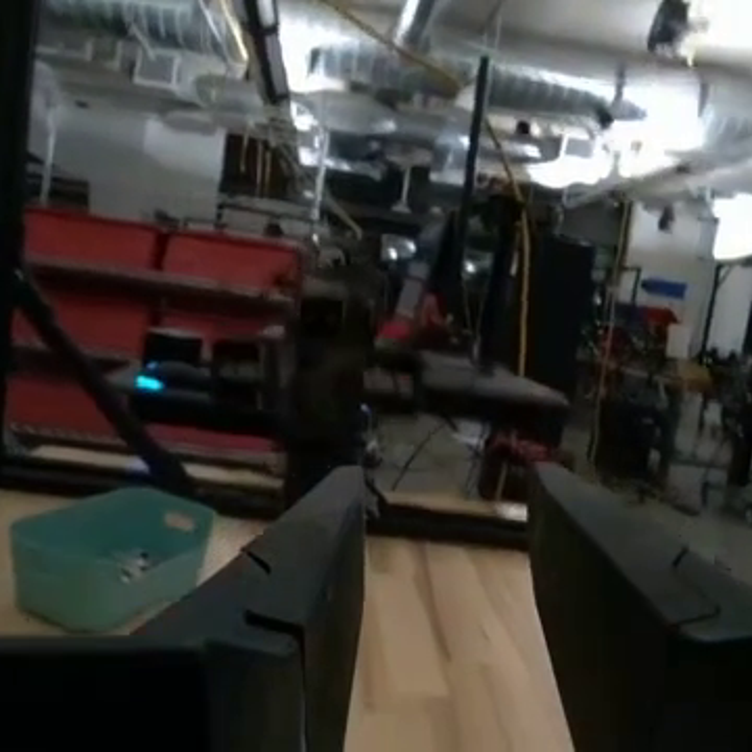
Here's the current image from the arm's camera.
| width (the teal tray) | 15.7 centimeters |
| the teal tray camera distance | 60.3 centimeters |
